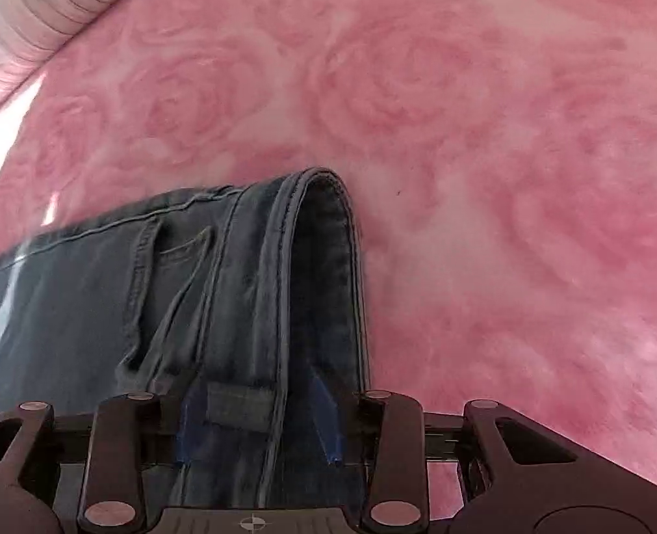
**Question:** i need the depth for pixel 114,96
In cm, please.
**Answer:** Approx. 32.6 cm.

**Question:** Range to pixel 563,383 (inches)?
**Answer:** Approx. 5.8 in.

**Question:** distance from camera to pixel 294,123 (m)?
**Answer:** Approx. 0.239 m.

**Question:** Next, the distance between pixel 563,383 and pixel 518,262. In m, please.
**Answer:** Approx. 0.047 m.

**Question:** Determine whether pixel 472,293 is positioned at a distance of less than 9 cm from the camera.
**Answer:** No.

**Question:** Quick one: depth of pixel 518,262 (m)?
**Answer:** Approx. 0.169 m.

